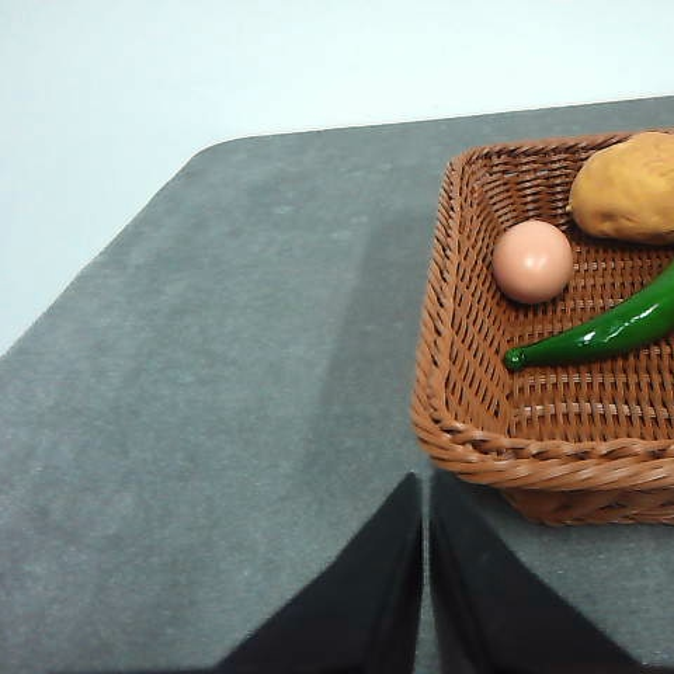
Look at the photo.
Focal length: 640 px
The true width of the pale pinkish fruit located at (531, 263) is 4.2 cm.
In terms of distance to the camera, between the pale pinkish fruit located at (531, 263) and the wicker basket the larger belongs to the pale pinkish fruit.
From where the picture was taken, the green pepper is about 30.4 cm away.
